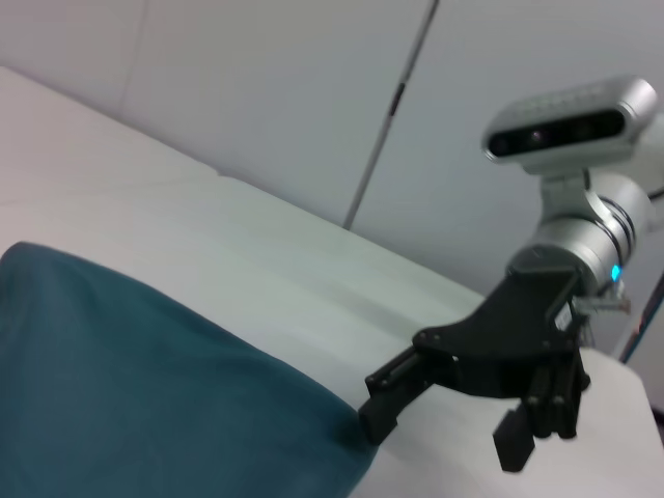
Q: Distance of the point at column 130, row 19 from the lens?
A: around 0.882 m
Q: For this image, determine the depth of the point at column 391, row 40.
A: around 0.778 m
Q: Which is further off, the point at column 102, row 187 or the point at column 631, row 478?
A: the point at column 102, row 187
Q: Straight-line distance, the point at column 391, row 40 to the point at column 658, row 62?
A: around 0.298 m
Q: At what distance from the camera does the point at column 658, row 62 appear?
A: around 0.697 m
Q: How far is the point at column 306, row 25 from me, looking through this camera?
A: around 0.806 m
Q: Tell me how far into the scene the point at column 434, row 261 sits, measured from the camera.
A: around 0.820 m
